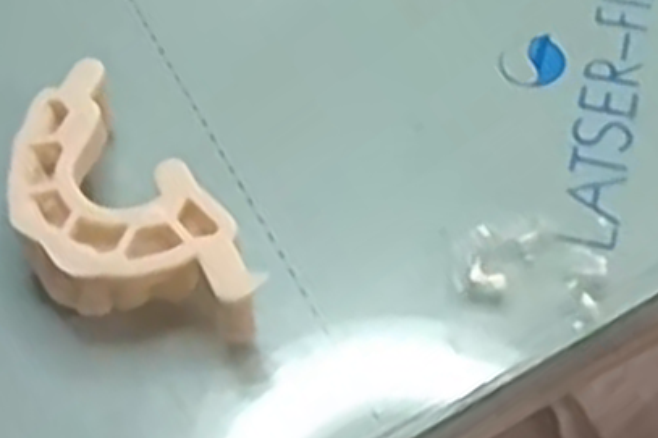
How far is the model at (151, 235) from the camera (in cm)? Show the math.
Opposite edges: (37, 93), (251, 341)
Physical size ≈ 5.5 cm
Apparent size = sqrt((251 - 37)^2 + (341 - 93)^2) = 328 px
Focal length ≈ 1150 px
Depth = focal length * physical size / apparent size = 1150 * 5.5 / 328 = 19.3 cm
